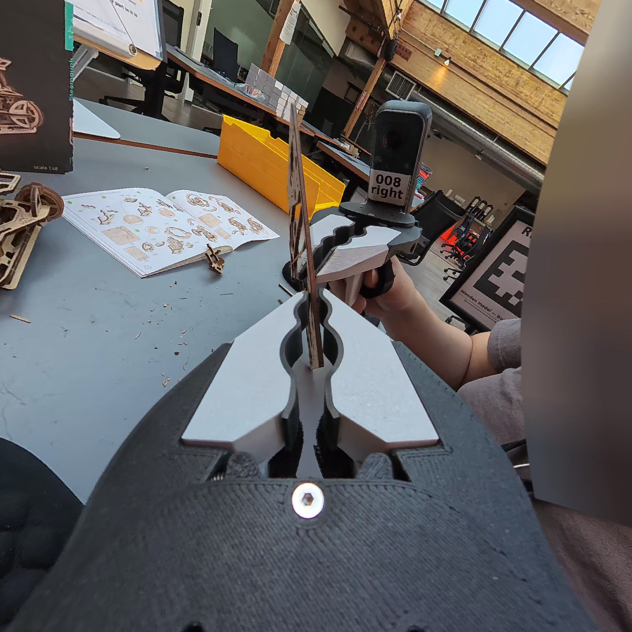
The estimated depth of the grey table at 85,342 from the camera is 20cm.
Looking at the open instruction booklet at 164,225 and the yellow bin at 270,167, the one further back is the yellow bin.
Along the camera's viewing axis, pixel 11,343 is 18cm out.
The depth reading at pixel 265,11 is 485cm.
